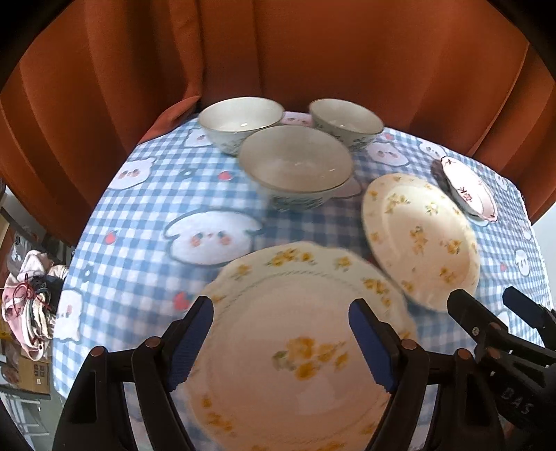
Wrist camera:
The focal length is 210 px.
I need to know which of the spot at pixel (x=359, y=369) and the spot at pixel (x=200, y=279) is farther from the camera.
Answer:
The spot at pixel (x=200, y=279)
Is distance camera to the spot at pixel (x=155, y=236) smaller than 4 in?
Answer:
No
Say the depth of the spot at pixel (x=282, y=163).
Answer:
10 in
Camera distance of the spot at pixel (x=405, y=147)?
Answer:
15 in
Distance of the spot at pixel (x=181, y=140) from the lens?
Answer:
13 in
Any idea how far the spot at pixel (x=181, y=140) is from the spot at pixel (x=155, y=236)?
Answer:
8 in
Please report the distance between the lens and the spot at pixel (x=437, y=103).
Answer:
12 in
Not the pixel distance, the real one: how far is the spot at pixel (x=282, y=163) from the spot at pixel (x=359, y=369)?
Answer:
10 in
